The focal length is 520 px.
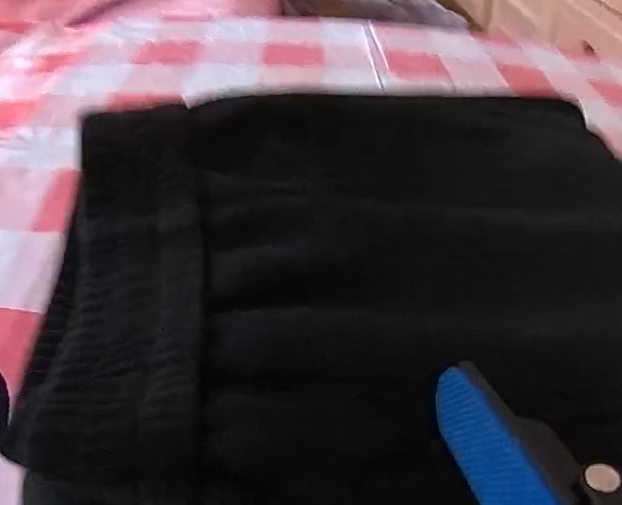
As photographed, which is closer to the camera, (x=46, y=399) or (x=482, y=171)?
(x=46, y=399)

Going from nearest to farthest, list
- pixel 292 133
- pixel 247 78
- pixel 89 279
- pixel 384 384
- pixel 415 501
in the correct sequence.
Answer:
pixel 415 501, pixel 384 384, pixel 89 279, pixel 292 133, pixel 247 78

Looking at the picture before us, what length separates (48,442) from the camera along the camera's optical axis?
11.6cm

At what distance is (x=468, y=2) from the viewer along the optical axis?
150.5 cm

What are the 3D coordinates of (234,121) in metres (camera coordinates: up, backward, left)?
(0.058, -0.224, 0.033)

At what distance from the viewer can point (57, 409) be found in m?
0.121

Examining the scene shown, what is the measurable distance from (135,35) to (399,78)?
0.270 m

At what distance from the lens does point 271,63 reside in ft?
1.447

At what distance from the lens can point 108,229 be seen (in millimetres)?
186

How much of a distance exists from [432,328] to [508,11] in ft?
4.475

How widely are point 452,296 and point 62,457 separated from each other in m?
0.134

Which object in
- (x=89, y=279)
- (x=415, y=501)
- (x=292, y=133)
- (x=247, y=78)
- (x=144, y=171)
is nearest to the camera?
(x=415, y=501)

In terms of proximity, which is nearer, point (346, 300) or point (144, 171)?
point (346, 300)

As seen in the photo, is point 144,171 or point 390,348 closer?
point 390,348

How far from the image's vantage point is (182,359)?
13.7cm

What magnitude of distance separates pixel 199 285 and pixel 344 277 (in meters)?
0.049

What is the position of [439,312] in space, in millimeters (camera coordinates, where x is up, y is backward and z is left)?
(-20, -172, -44)

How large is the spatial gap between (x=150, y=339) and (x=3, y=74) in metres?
0.425

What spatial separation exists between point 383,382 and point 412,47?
0.431m

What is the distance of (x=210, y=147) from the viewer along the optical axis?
0.215 m

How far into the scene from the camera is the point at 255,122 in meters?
0.226

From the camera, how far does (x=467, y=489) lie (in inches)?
4.98

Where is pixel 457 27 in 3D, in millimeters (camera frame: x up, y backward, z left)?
(642, -1388, -449)
